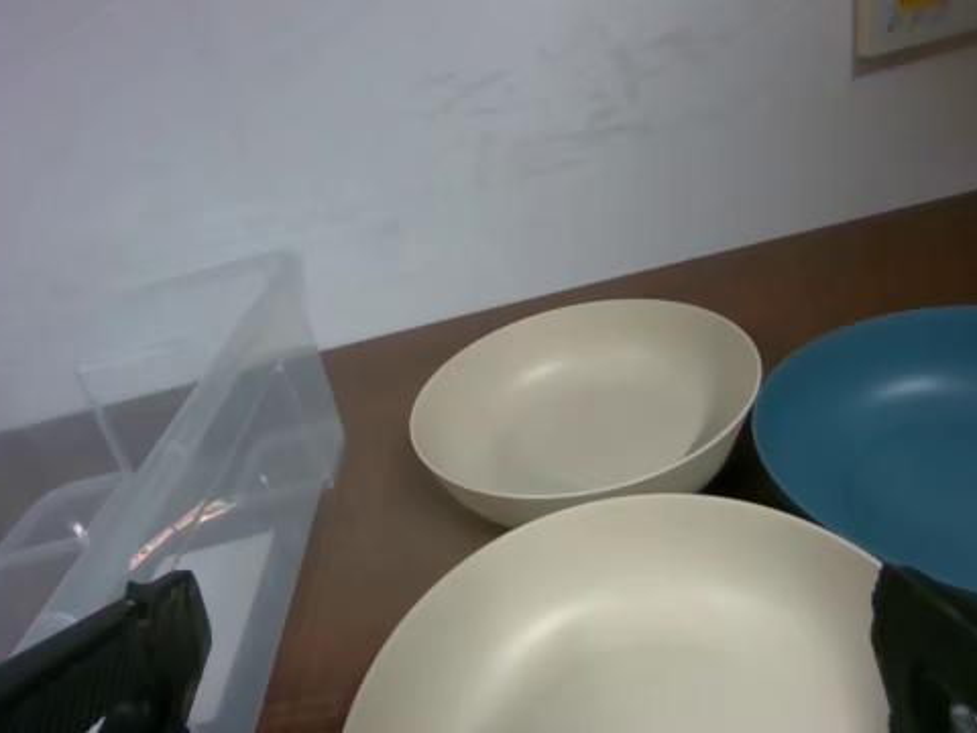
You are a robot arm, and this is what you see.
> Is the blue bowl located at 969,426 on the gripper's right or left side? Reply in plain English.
Relative to the gripper, the blue bowl located at 969,426 is on the right.
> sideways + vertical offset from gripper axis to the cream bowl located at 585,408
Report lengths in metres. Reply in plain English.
To center the cream bowl located at 585,408 on the tool axis, the gripper moves 0.039 m right and 0.139 m down.
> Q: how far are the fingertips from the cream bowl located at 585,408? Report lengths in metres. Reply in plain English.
The straight-line distance between the gripper tips and the cream bowl located at 585,408 is 0.350 m.
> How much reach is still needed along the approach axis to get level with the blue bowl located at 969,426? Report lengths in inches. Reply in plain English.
The blue bowl located at 969,426 lies ahead of the gripper tips, along the gripper axis, by 8.9 in.
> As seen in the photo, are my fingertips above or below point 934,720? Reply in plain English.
In the photo, the fingertips are above point 934,720.
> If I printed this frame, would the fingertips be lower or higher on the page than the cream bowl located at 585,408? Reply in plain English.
In the frame, the fingertips appear lower than the cream bowl located at 585,408.
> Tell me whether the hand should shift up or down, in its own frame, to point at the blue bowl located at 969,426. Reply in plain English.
To aim directly at the blue bowl located at 969,426, the end effector must shift, in its own frame, down.
